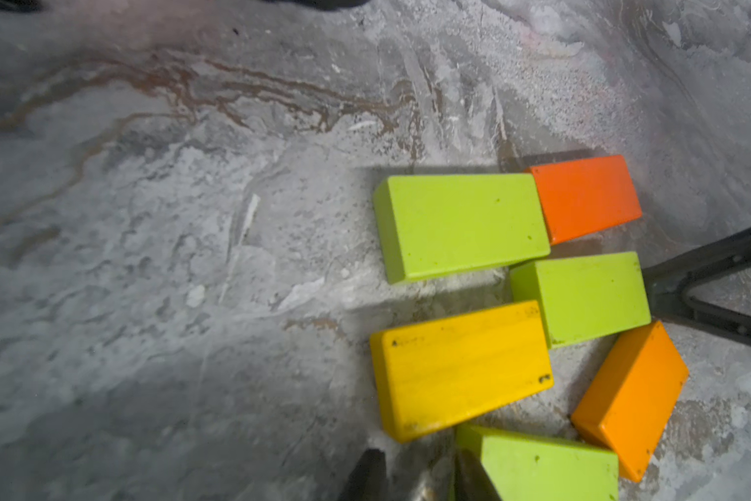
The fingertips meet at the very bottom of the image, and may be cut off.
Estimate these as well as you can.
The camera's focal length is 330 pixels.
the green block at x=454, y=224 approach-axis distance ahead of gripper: 40 millimetres
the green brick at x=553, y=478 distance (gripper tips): 42 millimetres
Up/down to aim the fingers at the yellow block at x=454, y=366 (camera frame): up
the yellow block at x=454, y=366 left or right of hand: right
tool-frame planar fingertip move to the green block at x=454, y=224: right by 11 millimetres / up by 55 millimetres
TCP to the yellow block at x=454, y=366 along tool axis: 13 millimetres
